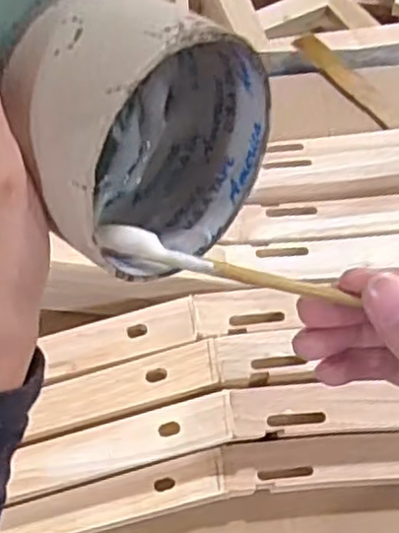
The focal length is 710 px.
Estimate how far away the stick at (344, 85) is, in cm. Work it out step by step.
Opposite edges: (294, 40), (391, 124)
Actual span ≈ 16.1 cm
Apparent span = √((391 − 294)² + (124 − 40)²) = 128 px
Depth = focal length × actual span ÷ apparent span = 710 × 16.1 ÷ 128 = 89.3 cm
